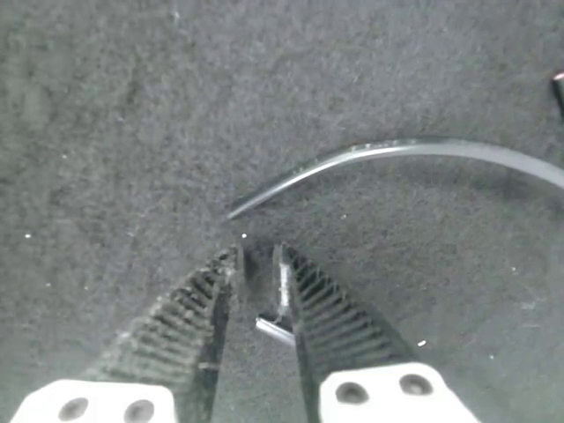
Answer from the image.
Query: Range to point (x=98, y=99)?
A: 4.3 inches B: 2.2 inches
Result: A
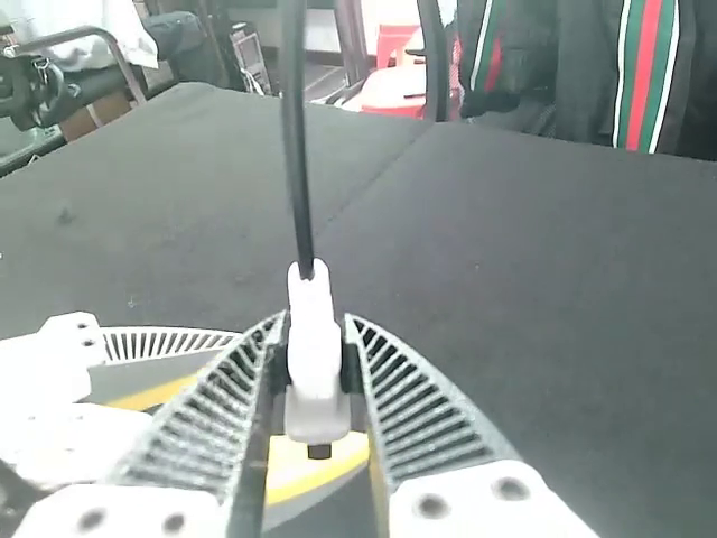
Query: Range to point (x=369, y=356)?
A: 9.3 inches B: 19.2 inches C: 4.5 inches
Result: C
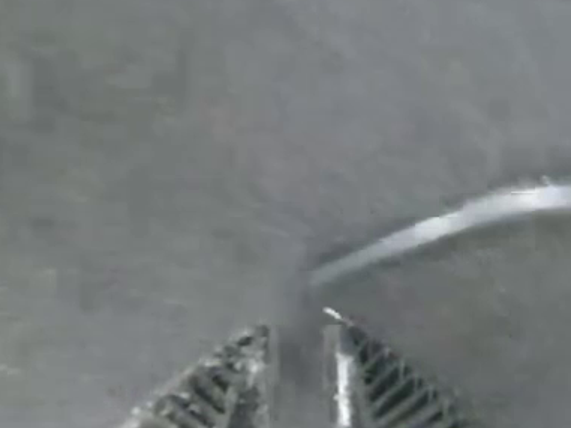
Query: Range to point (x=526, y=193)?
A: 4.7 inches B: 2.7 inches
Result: A
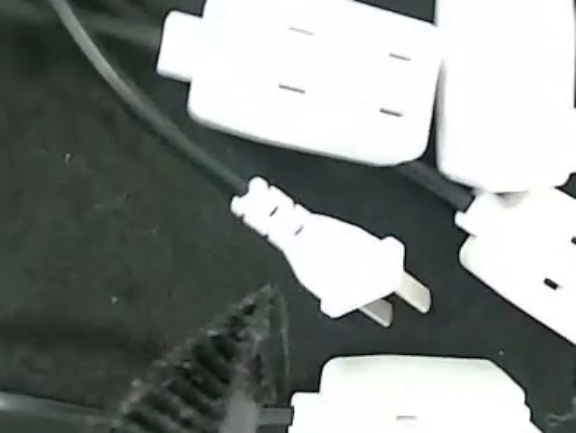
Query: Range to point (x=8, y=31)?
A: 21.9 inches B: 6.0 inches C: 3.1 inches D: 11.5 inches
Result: B
